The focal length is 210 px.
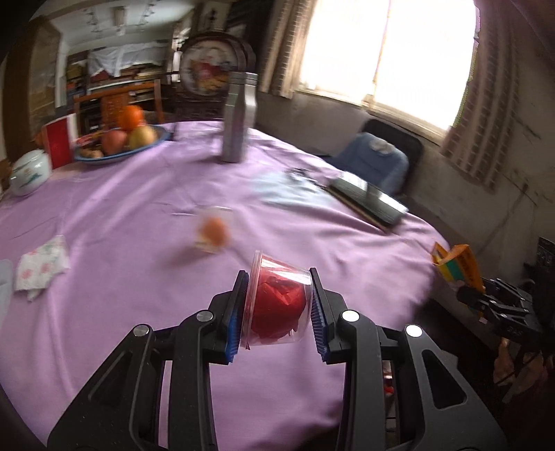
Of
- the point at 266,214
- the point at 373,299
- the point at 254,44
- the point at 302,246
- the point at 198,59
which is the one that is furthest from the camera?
the point at 254,44

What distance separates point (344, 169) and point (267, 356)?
1135 millimetres

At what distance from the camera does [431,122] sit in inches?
30.90

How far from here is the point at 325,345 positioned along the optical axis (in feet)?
0.222

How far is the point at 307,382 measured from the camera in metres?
0.128

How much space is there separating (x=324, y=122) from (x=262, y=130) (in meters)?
0.591

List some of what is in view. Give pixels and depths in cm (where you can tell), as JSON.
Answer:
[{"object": "fruit bowl", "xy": [121, 147], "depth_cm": 41.9}, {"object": "big decorative plate", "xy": [208, 71], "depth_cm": 51.2}, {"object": "wooden chair", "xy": [114, 101], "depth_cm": 79.1}, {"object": "round table", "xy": [132, 215], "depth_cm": 26.5}, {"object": "steel bottle", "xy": [239, 118], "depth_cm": 42.0}, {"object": "curtained window", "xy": [389, 52]}]

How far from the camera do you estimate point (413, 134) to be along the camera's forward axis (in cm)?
89.5

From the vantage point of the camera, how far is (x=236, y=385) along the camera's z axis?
0.400 ft

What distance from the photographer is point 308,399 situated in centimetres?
11.6

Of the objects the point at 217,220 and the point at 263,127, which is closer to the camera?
the point at 217,220

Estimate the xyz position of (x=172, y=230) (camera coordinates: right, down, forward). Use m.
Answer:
(-0.140, 0.011, 0.259)

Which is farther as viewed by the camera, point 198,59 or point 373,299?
point 198,59

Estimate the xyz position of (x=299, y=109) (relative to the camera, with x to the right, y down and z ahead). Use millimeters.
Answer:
(156, -827, 1418)

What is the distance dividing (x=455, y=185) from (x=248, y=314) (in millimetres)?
1179

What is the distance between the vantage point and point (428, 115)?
784 millimetres

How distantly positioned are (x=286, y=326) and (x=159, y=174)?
1.291ft

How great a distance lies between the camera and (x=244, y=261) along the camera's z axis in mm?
241
